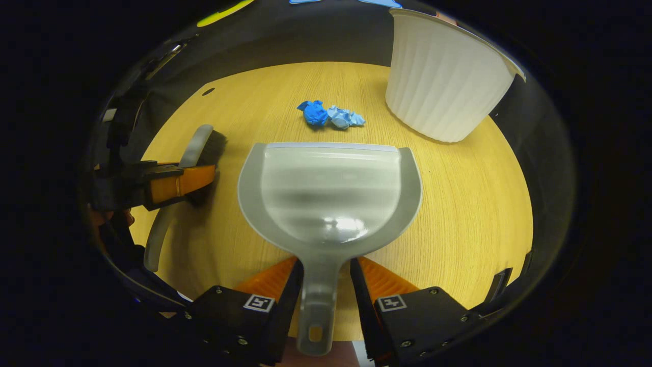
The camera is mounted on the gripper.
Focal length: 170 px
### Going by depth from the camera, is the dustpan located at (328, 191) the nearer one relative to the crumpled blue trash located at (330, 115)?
yep

